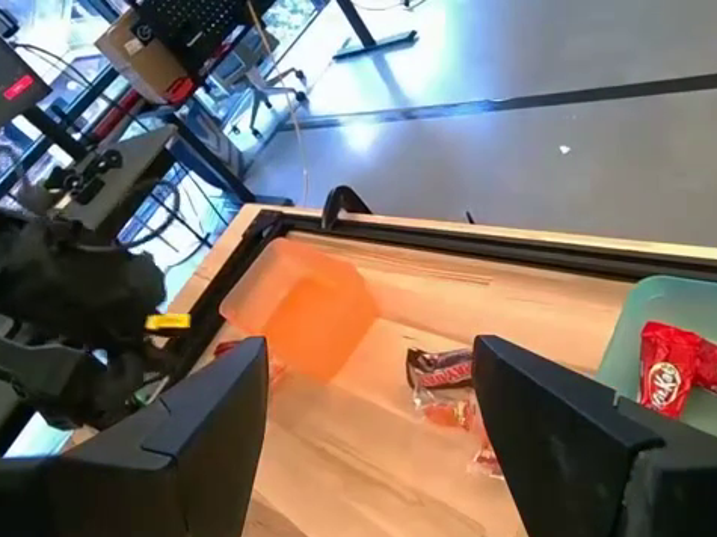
Q1. In this image, how far are the gripper's fingertips from the red sweet at (672, 344)?
[A] 101.0 centimeters
[B] 55.4 centimeters
[C] 16.7 centimeters
[D] 30.4 centimeters
A1. [D]

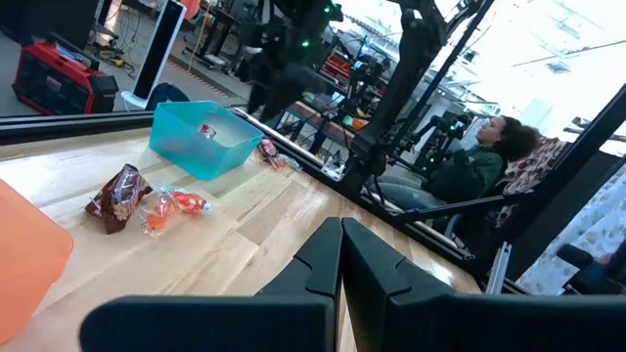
Q2. In this image, how far are the gripper's fingertips from the orange tub at (35, 242)?
[A] 10.4 centimeters
[B] 18.3 centimeters
A2. [B]

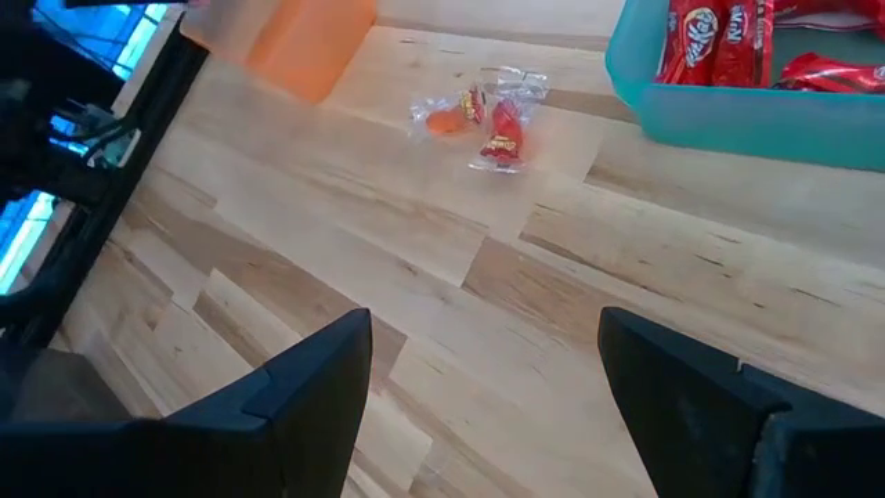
Q3. In this image, how far are the gripper's fingertips from the orange bucket at (293, 39)?
[A] 35.4 centimeters
[B] 56.6 centimeters
A3. [A]

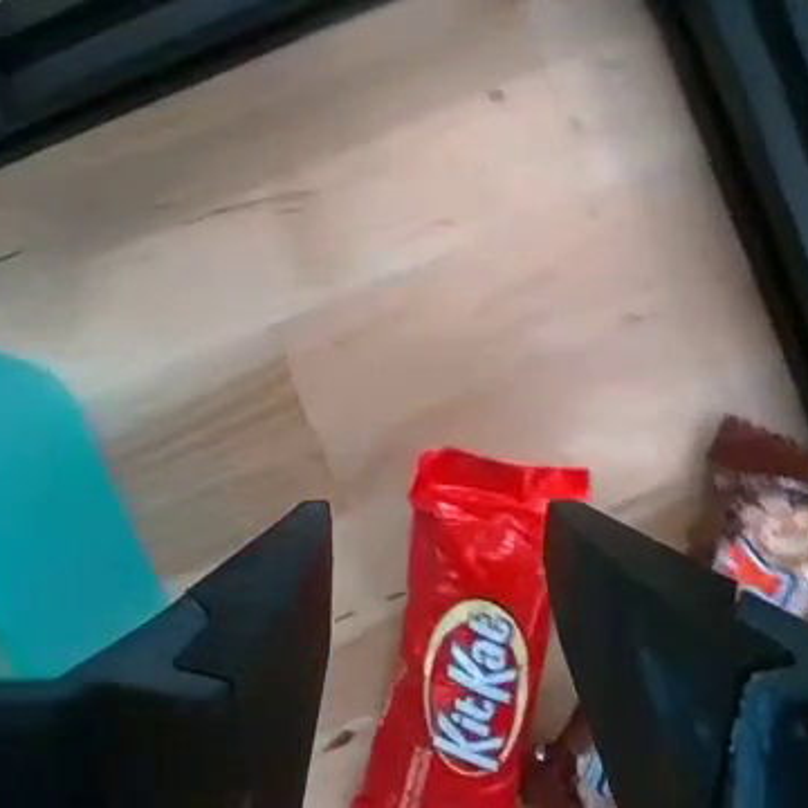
Q4. In this image, how far are the gripper's fingertips from the red sweet at (447, 753)?
[A] 3.4 centimeters
[B] 0.8 centimeters
[C] 7.0 centimeters
[D] 1.6 centimeters
A4. [C]

